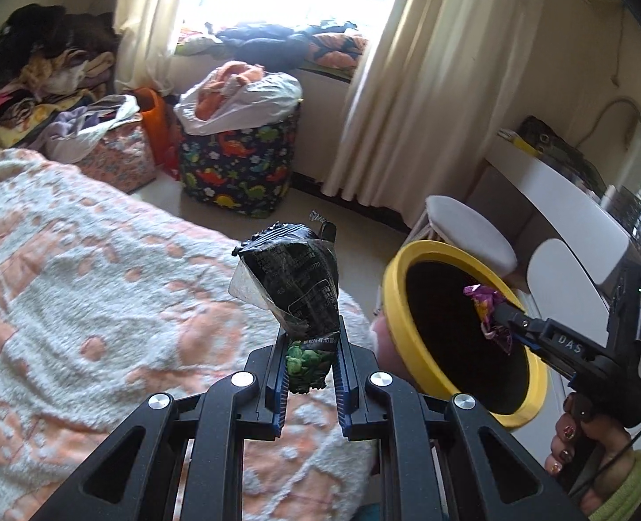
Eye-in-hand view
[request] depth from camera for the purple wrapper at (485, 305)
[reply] The purple wrapper at (485, 305) sits about 22.6 cm away.
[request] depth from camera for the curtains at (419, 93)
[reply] The curtains at (419, 93) sits about 93.6 cm away.
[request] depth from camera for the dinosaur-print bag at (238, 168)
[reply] The dinosaur-print bag at (238, 168) sits about 97.1 cm away.
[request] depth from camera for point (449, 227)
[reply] Point (449, 227) sits about 68.0 cm away.
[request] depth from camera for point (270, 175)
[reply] Point (270, 175) sits about 105.9 cm away.
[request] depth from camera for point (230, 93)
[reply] Point (230, 93) sits about 81.1 cm away.
